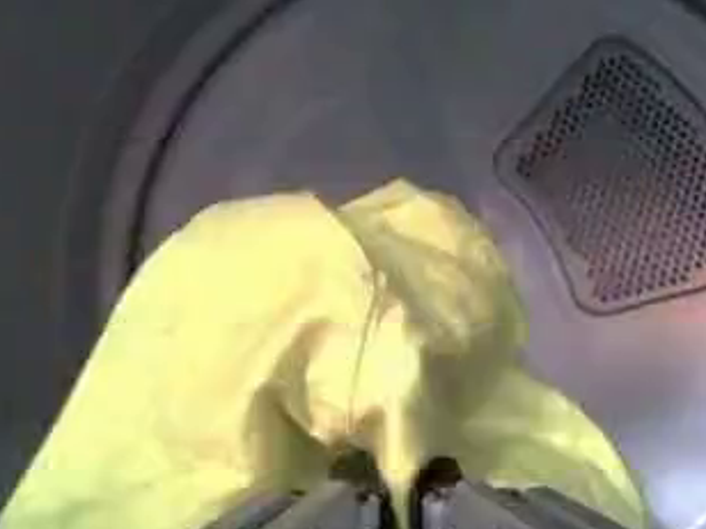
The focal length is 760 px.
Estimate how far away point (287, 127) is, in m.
0.722
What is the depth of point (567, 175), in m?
0.688
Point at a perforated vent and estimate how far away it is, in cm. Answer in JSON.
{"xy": [633, 250], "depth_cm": 66.8}
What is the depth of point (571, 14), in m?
0.678
